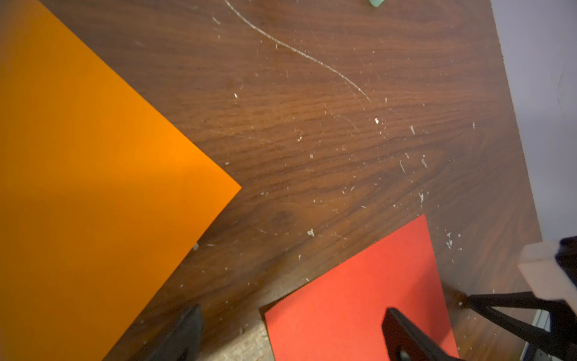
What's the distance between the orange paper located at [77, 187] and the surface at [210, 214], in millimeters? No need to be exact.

53 mm

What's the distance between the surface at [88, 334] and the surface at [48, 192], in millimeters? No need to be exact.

55 mm

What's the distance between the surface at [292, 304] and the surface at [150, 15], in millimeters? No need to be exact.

168 mm

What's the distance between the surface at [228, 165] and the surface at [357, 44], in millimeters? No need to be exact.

165 mm

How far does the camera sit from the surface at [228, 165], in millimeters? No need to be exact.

116 mm

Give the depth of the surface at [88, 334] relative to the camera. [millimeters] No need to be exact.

81 mm

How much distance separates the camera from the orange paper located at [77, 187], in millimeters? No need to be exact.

84 mm

